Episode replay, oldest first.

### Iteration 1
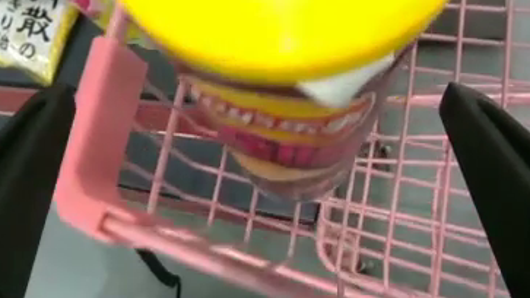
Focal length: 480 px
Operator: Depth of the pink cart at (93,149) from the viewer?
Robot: 18.7 centimetres.
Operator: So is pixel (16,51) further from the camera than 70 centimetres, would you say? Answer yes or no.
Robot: No.
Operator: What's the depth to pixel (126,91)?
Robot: 20.4 centimetres.

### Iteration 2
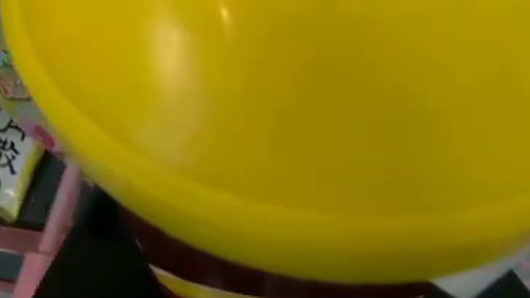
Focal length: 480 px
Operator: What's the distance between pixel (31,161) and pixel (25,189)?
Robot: 2.8 centimetres.
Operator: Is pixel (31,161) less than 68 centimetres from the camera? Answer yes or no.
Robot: Yes.
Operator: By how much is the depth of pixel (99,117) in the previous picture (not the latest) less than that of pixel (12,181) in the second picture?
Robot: 27.5 centimetres.

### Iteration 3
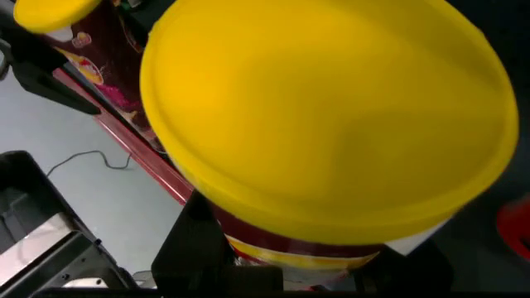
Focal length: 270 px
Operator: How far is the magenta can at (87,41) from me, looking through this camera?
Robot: 19.9 centimetres.
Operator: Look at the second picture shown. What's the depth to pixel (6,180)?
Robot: 46.7 centimetres.
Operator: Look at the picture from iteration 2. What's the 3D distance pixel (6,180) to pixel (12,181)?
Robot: 0.8 centimetres.
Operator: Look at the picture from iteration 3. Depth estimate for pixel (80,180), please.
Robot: 143.8 centimetres.
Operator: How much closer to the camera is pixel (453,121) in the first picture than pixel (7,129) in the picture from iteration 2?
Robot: 35.7 centimetres.
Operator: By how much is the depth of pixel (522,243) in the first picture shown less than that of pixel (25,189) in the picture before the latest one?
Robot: 36.9 centimetres.
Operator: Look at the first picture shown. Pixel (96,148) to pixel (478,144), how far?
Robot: 13.9 centimetres.
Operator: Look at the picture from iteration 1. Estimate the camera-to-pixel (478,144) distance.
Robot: 11.1 centimetres.
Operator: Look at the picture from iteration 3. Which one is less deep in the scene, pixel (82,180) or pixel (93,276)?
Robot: Pixel (93,276).
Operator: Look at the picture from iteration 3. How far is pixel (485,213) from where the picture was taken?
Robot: 28.6 centimetres.
